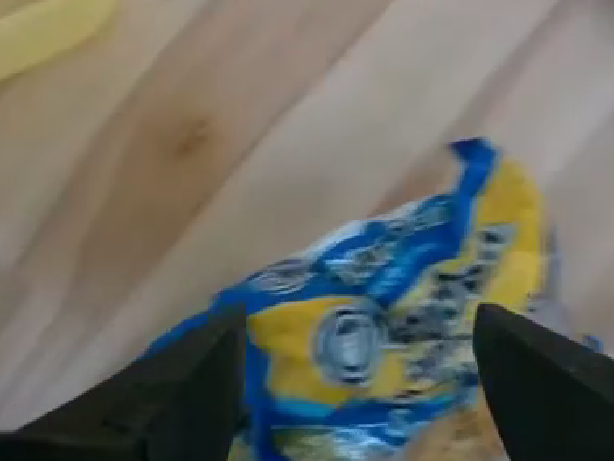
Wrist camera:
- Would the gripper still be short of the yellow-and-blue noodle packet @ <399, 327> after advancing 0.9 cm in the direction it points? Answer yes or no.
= yes
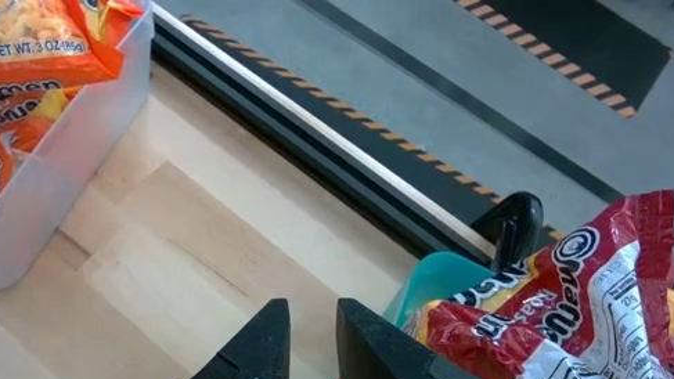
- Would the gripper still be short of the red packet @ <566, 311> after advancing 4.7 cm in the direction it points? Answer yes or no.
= no
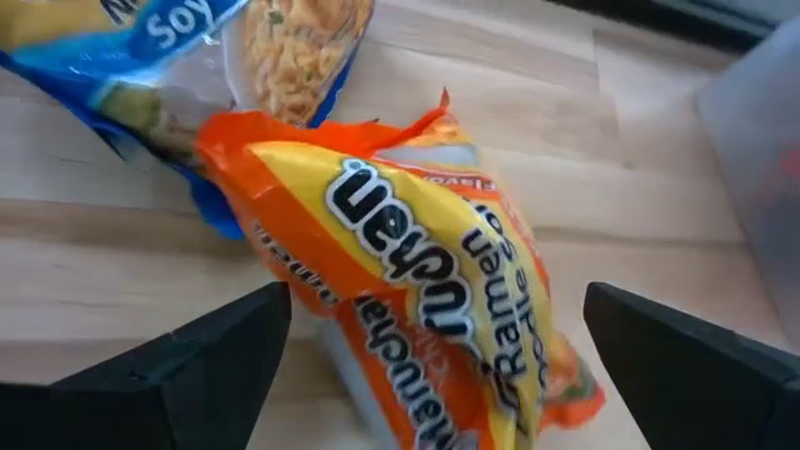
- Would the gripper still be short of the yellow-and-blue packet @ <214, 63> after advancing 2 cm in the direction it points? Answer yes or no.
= yes
